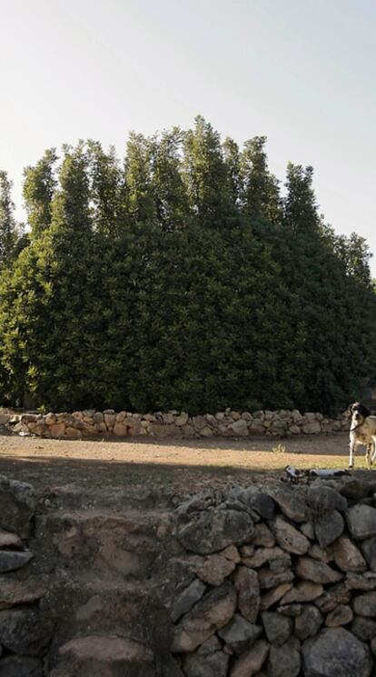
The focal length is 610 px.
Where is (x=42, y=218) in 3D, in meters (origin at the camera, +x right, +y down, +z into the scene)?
(-4.20, -3.46, 17.64)

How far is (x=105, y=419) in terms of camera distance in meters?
14.6

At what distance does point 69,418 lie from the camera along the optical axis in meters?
14.5

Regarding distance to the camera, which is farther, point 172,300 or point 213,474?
point 172,300

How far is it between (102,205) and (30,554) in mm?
12199

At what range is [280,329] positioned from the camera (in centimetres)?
1572

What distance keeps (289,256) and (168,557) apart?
38.2ft

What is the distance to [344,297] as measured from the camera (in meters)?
17.1

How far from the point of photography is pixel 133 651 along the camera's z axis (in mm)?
6051

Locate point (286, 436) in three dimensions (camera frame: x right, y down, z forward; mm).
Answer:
(2393, 2382, 14859)

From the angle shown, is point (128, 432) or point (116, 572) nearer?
point (116, 572)

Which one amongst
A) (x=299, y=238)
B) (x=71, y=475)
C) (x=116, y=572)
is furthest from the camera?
(x=299, y=238)

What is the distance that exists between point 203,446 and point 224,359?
2932 mm

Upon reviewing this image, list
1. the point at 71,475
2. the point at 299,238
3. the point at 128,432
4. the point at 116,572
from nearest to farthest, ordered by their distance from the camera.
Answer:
1. the point at 116,572
2. the point at 71,475
3. the point at 128,432
4. the point at 299,238

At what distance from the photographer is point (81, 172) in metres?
16.9

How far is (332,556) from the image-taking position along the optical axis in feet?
22.6

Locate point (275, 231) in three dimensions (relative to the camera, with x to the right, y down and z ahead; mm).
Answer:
(2495, -3051, 17422)

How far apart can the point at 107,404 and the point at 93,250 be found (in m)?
3.99

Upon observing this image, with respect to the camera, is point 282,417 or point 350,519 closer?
point 350,519

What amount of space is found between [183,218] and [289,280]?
3.34m

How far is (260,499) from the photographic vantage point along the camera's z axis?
22.6 feet

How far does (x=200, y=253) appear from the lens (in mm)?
16188

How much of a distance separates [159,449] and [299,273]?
7.10 meters
